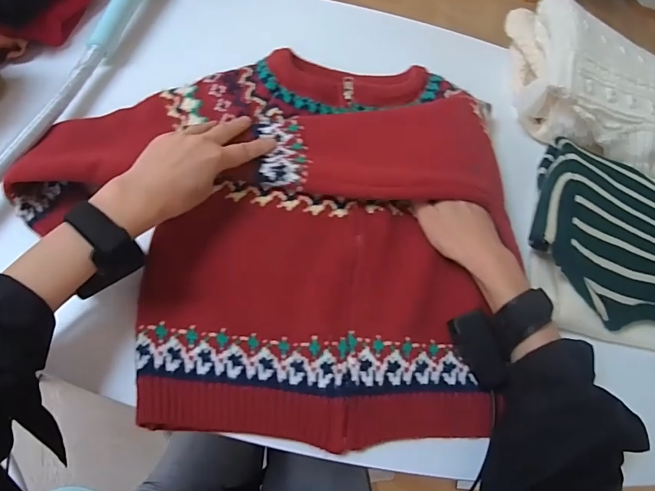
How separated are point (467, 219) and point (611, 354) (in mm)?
201

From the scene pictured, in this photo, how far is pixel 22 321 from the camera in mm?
277

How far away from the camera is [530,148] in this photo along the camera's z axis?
1.785ft

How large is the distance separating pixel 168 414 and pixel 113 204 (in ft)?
0.555

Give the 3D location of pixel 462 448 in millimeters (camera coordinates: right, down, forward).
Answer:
(120, 177, 373)

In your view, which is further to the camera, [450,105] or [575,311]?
[450,105]

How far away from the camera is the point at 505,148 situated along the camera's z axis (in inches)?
21.57

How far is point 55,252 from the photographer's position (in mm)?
294

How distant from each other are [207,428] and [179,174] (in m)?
0.206

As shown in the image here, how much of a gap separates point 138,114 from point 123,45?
5.55 inches

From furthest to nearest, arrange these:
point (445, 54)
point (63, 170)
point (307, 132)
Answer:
1. point (445, 54)
2. point (307, 132)
3. point (63, 170)

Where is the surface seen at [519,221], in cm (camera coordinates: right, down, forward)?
(21.6, -2.5, 49.6)

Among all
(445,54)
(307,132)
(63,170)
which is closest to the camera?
(63,170)

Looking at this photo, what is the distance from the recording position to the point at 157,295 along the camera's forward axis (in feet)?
1.259

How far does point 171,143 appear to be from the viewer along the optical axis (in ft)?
1.244

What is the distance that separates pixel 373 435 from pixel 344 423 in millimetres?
28

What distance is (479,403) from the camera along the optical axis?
0.387 metres

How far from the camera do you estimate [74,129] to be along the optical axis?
0.441m

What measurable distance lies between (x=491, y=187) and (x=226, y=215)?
0.266 metres

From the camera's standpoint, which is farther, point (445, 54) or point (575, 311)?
point (445, 54)

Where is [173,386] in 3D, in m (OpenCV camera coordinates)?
(-0.121, 0.114, 0.350)

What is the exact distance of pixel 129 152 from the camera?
16.51 inches

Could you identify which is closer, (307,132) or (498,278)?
(498,278)
